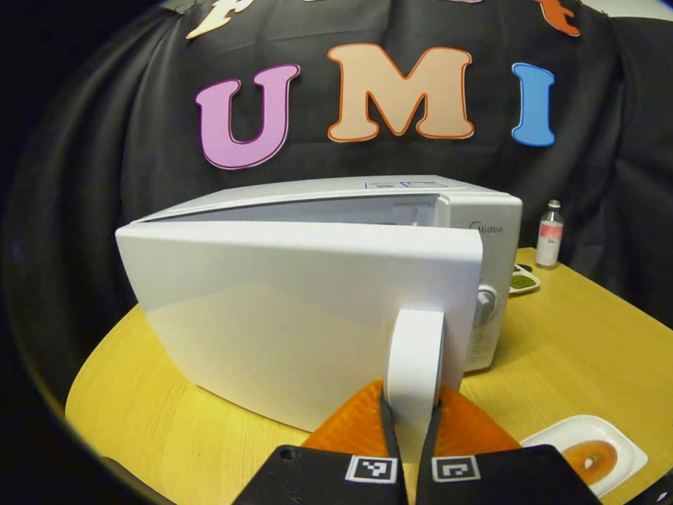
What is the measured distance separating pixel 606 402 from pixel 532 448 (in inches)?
13.27

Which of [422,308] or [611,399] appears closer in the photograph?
[422,308]

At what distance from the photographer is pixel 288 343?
170mm

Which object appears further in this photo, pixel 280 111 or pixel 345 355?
pixel 280 111

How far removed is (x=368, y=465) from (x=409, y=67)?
2.539 feet

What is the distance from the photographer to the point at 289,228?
0.150 meters

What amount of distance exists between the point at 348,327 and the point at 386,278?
0.042m

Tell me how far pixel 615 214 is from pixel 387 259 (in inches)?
38.36

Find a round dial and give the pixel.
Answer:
[487, 302]

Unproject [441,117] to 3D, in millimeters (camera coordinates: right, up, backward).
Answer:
(235, 385, -570)

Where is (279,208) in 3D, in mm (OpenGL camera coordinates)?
(-53, 45, -245)

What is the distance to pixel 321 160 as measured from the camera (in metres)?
0.644

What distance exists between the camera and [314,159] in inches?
25.39

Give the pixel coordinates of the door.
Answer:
(291, 308)

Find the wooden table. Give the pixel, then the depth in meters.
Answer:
[601,352], 0.254 meters

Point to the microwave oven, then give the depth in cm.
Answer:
(343, 283), 13.7 cm

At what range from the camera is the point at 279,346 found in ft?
0.572

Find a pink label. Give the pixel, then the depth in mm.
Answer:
(549, 233), 501 mm

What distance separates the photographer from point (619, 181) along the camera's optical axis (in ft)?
1.633

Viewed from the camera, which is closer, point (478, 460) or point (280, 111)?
point (478, 460)

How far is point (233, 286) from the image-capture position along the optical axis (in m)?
0.165

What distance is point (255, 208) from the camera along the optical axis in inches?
9.66
